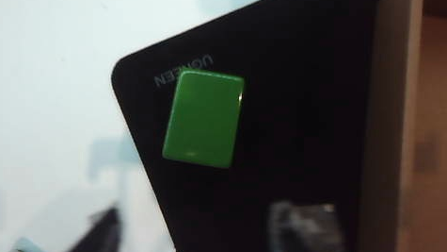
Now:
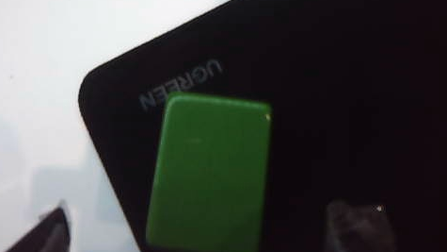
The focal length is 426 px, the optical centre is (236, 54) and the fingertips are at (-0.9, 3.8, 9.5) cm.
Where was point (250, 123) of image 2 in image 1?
[231, 89]
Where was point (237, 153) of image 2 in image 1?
[222, 106]
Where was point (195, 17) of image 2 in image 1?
[196, 26]
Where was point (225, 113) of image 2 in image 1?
[216, 82]
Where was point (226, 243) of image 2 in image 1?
[211, 157]
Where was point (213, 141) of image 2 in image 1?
[208, 98]
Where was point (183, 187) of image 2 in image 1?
[188, 124]
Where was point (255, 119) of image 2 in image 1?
[234, 86]
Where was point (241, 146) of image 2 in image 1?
[224, 102]
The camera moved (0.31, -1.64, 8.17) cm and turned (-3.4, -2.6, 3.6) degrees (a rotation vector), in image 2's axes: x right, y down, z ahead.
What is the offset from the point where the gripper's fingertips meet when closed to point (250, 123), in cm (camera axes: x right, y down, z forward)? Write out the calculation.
Same point in image 1: (231, 89)
Lens distortion: small
Without the rotation = (231, 89) rotated by (3.4, 2.6, -3.6) degrees = (252, 63)
Parallax in y = 63 - 123 = -60 px
Pixels from centre = 63 - 54 = 9 px
Depth = (focal length * move down - pixels from centre * move ahead) / parallax = (426 * (-1.64) - 9 * 8.17) / (-60) = (-698.64 - 73.53) / (-60) = -772.17 / (-60) = 12.9 cm
Right of the camera = (x - centre x) * depth / focal length = (250 - 236) * 12.9 / 426 = 0.4 cm
Down from the camera = (y - centre y) * depth / focal length = (123 - 54) * 12.9 / 426 = 2.1 cm
Offset = (right, down, depth) - fingertips = (0.4, 2.1, 12.9) - (-0.9, 3.8, 9.5) = (1.3, -1.7, 3.4) cm
Would closing now pinch that exact spot? no
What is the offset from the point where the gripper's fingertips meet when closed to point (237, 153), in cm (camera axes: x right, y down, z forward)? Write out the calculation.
Same point in image 1: (222, 106)
Lens distortion: small
Without the rotation = (222, 106) rotated by (3.4, 2.6, -3.6) degrees = (244, 81)
Parallax in y = 81 - 153 = -72 px
Pixels from centre = 81 - 54 = 27 px
Depth = (focal length * move down - pixels from centre * move ahead) / parallax = (426 * (-1.64) - 27 * 8.17) / (-72) = (-698.64 - 220.59) / (-72) = -919.23 / (-72) = 12.8 cm
Right of the camera = (x - centre x) * depth / focal length = (237 - 236) * 12.8 / 426 = 0.0 cm
Down from the camera = (y - centre y) * depth / focal length = (153 - 54) * 12.8 / 426 = 3.0 cm
Offset = (right, down, depth) - fingertips = (0.0, 3.0, 12.8) - (-0.9, 3.8, 9.5) = (0.9, -0.8, 3.3) cm
Would closing now pinch that exact spot? no
